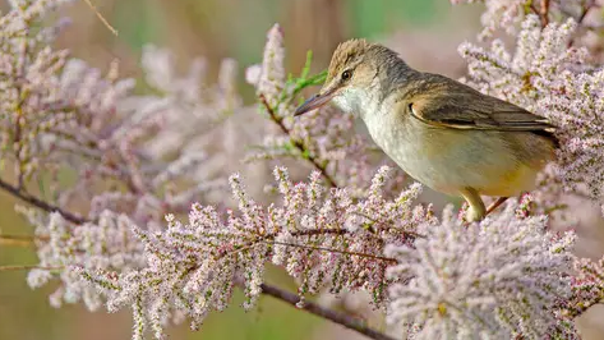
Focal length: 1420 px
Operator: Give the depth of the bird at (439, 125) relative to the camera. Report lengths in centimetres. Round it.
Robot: 74 centimetres
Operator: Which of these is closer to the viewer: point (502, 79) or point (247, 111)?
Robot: point (502, 79)
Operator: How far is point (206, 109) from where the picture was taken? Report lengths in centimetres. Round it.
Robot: 89 centimetres
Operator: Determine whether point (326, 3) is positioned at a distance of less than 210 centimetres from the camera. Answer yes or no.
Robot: yes
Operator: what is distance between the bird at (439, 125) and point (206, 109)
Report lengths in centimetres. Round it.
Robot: 20 centimetres
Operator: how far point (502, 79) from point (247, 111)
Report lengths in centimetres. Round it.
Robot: 24 centimetres
